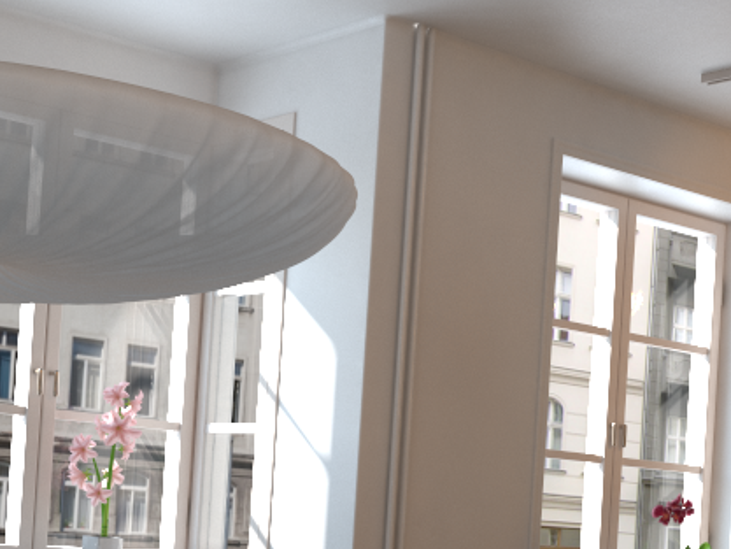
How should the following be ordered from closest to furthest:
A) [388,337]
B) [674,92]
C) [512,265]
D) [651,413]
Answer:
[388,337] < [512,265] < [674,92] < [651,413]

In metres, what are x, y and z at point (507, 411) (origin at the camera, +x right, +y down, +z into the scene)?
(0.53, 0.51, 5.81)

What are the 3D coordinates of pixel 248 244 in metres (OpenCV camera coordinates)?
(-0.20, -0.05, 2.61)

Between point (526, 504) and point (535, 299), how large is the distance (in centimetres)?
77

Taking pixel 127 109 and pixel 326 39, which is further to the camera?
pixel 326 39

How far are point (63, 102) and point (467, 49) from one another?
376 cm

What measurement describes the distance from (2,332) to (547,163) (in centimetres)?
4946

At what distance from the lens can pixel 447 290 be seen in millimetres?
5640

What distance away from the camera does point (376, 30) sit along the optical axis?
18.2ft

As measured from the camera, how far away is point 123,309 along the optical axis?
180 ft

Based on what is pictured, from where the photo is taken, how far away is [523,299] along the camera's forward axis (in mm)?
5911

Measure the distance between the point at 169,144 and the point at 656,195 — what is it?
4.71 metres

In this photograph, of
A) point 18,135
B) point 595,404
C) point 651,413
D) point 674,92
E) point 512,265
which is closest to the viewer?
point 18,135

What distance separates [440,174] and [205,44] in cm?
104

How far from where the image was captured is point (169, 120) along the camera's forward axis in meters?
2.25

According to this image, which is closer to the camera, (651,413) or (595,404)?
(595,404)

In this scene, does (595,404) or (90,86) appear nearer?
(90,86)

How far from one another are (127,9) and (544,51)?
151 centimetres

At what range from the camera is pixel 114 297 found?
296 cm

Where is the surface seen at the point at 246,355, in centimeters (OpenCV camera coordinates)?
(-407, 274, 5302)

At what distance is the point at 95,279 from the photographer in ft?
8.94

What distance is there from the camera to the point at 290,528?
5.50m

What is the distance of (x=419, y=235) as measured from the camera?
552 centimetres
